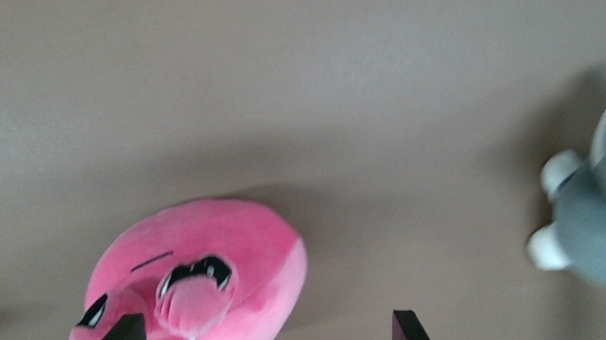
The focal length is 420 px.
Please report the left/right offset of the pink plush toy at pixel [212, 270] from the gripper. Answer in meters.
0.041 to the left
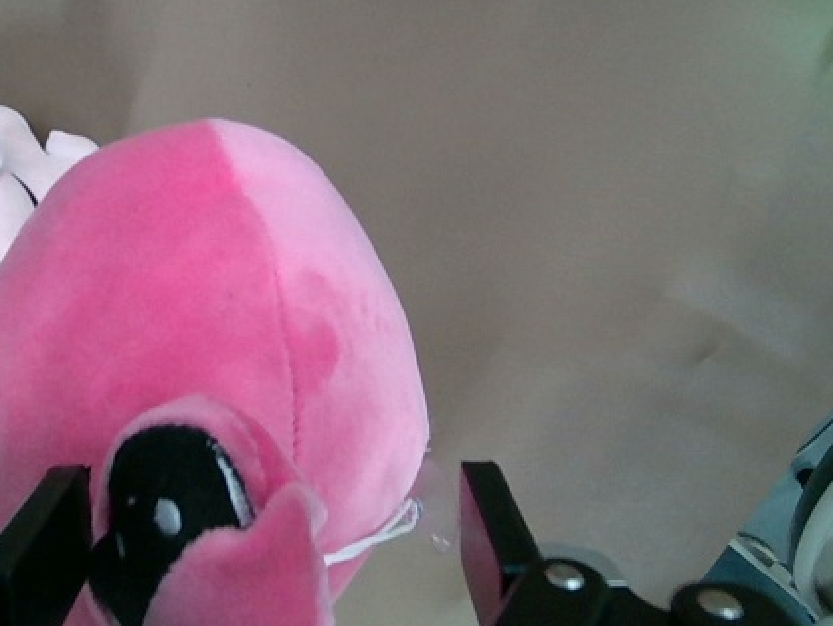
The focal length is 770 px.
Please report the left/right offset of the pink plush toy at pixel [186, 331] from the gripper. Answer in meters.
0.017 to the left
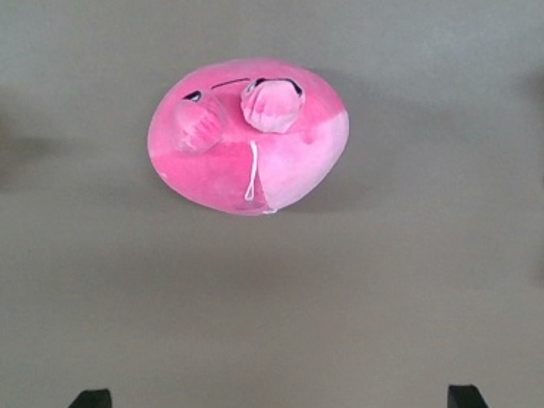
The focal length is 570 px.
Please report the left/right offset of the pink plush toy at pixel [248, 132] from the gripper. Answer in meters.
0.044 to the left
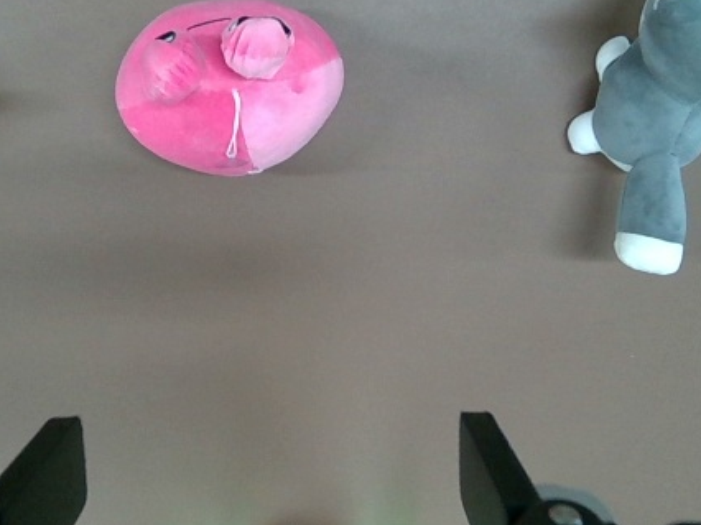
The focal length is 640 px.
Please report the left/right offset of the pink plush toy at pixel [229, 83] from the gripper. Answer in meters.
0.048 to the left
